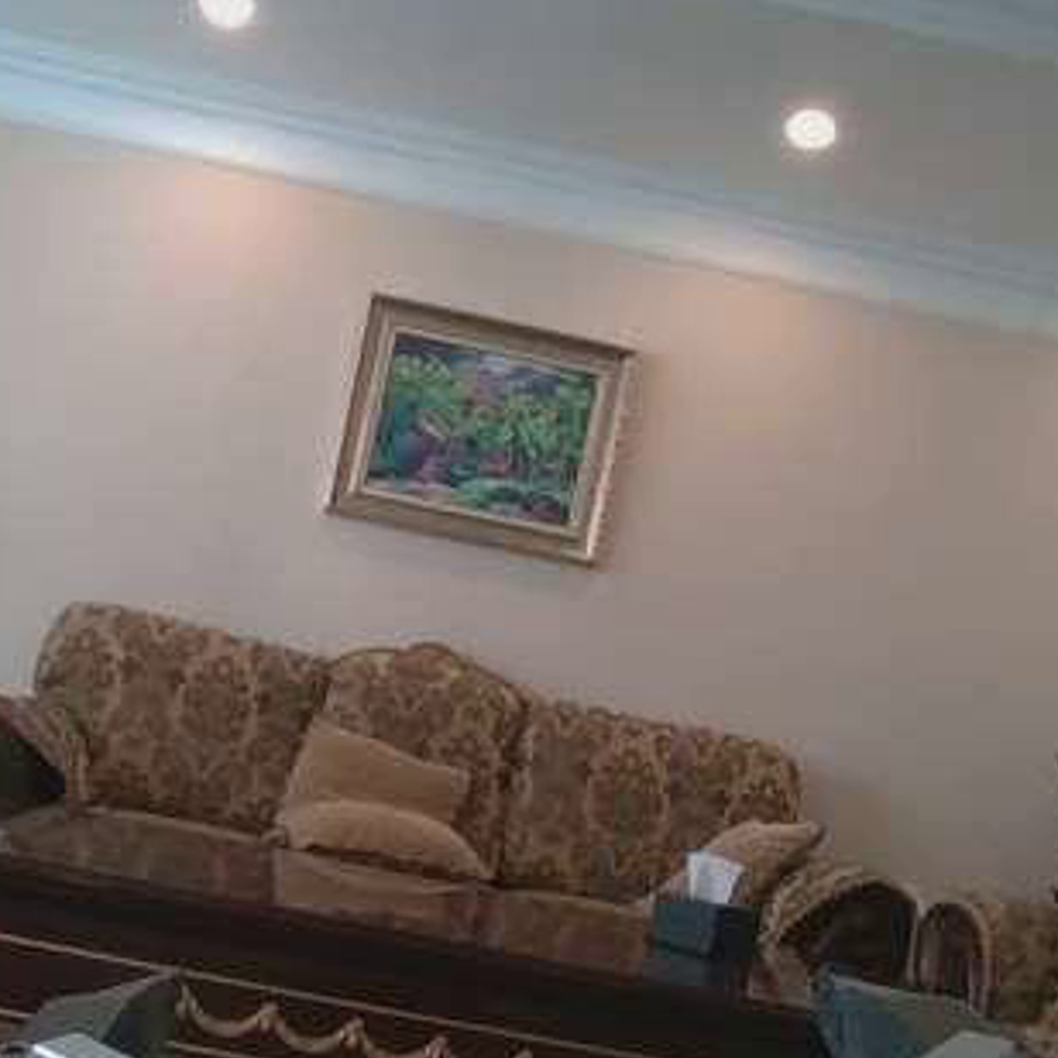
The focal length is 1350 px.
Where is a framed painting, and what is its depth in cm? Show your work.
Location: (486, 424)
Endpoints: (350, 402), (612, 456)
Size in the image = √((612 - 350)² + (456 - 402)²) = 268 px
True size ≈ 77.3 cm
Distance = focal length · true size / size in the image = 1350 · 77.3 / 268 = 389.4 cm
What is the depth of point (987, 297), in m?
3.983
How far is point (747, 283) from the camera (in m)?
3.959
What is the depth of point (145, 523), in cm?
383.9
